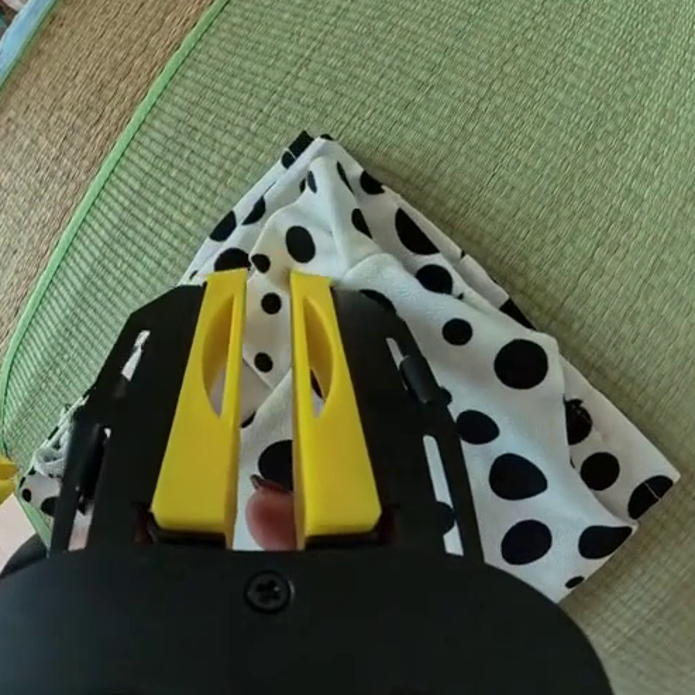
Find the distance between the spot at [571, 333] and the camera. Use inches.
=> approx. 7.2 inches
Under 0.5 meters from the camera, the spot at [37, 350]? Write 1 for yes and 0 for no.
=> 1
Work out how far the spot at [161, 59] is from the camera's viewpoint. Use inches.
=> approx. 9.0 inches
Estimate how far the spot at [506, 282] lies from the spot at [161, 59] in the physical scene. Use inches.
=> approx. 11.4 inches
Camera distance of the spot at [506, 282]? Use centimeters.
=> approx. 19.0 centimeters
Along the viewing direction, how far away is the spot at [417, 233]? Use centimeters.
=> approx. 18.4 centimeters
